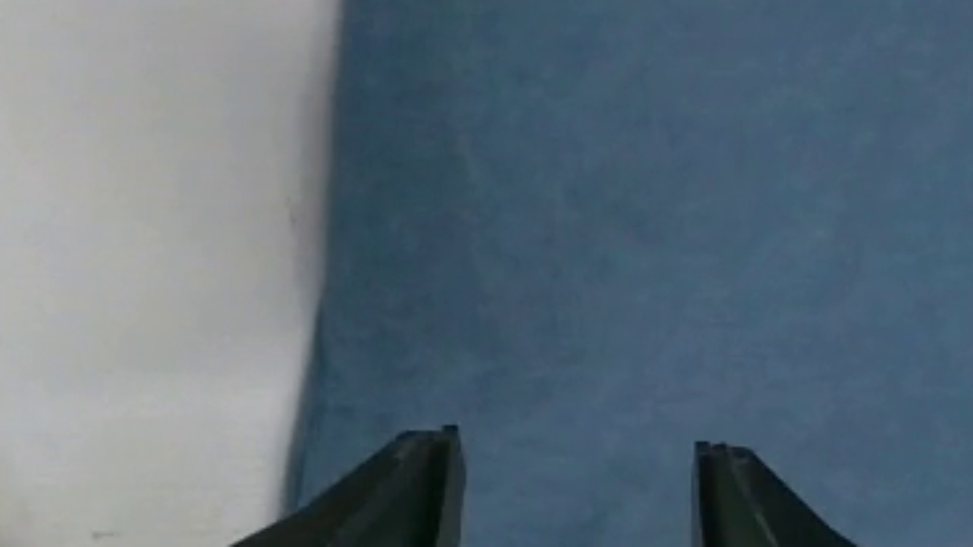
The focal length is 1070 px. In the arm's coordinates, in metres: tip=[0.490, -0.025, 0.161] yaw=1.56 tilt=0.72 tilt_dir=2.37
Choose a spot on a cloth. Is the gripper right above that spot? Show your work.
Cloth: pixel (849, 60)
Going straight down, the gripper lands at: (293, 221)
Offset right in the picture ≈ 0.165 m
Offset up in the picture ≈ 0.031 m
Picture right, in the arm's axes = (cos(yaw), sin(yaw)) = (cos(1.56), sin(1.56)) = (0.011, 1.000)
Picture up, in the arm's axes = (-sin(yaw), cos(yaw)) = (-1.000, 0.011)
Move = offset right · picture right + offset up · picture up = 0.165 · (0.011, 1.000) + 0.031 · (-1.000, 0.011) = (-0.029, 0.165) m
Goal = tip + move = (0.490, -0.025) + (-0.029, 0.165) = (0.461, 0.140) m
Distance to move = √((-0.029)² + 0.165²) = 0.168 m
Lined up (within 0.02 m)? 0.168 ≥ 0.02, so no
